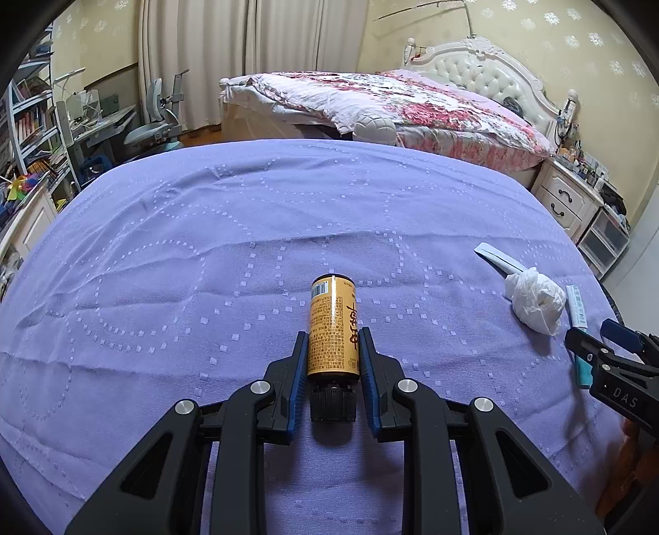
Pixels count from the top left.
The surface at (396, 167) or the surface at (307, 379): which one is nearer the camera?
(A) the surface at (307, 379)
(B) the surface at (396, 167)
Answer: (A) the surface at (307, 379)
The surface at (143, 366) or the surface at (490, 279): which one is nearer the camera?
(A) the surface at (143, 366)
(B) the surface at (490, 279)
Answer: (A) the surface at (143, 366)
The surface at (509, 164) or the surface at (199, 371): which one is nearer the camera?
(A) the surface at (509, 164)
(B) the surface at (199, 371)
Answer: (B) the surface at (199, 371)
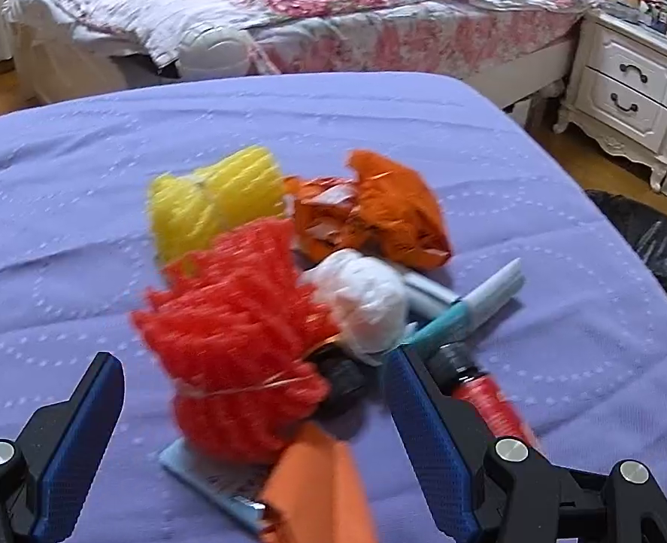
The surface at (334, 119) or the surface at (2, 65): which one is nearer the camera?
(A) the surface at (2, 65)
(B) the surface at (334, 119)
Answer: (B) the surface at (334, 119)
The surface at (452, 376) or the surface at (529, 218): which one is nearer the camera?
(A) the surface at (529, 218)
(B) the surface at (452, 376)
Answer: (B) the surface at (452, 376)
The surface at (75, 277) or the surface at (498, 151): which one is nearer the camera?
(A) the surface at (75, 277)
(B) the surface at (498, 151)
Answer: (A) the surface at (75, 277)
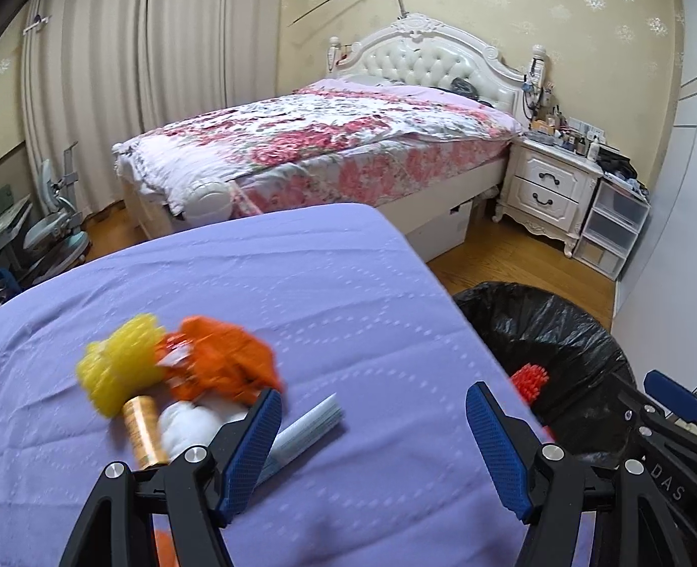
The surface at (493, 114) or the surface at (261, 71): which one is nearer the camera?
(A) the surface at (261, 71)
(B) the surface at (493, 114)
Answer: (B) the surface at (493, 114)
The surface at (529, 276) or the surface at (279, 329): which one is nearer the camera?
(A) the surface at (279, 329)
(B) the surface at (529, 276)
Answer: (A) the surface at (279, 329)
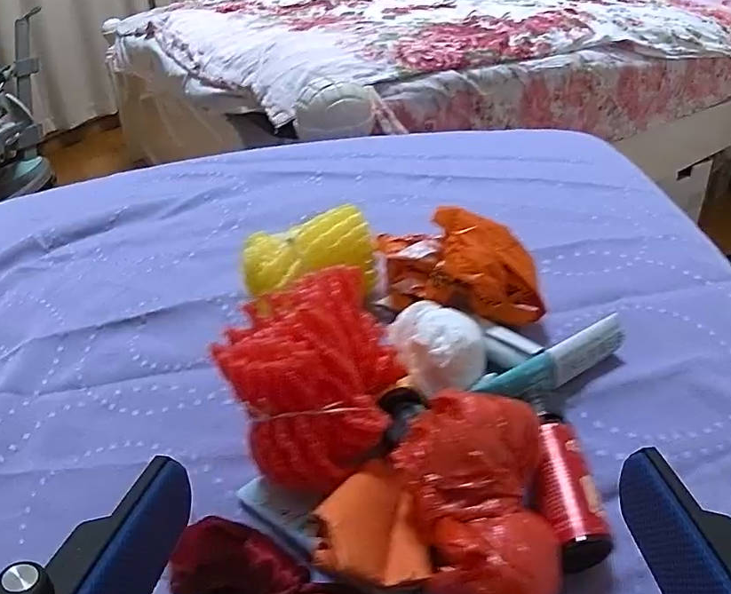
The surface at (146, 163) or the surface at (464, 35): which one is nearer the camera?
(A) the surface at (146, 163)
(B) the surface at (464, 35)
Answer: (B) the surface at (464, 35)
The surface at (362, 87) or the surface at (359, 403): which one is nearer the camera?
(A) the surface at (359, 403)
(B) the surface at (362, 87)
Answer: (A) the surface at (359, 403)
